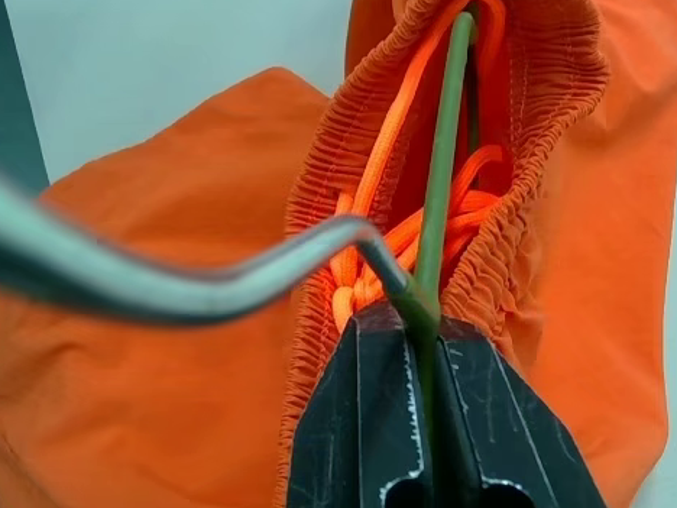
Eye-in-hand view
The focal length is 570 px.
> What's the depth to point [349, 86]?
13.4 centimeters.
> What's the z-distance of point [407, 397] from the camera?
6.7 centimeters.
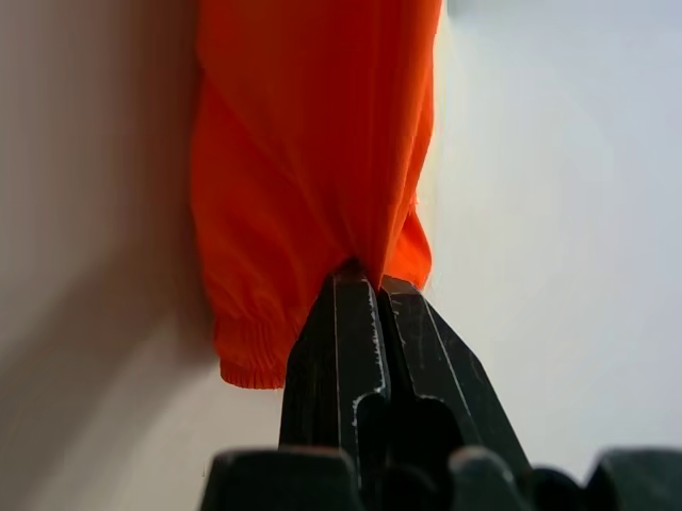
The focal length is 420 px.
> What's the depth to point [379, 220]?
8.2 centimeters.
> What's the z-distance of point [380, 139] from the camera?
7.6 centimeters.
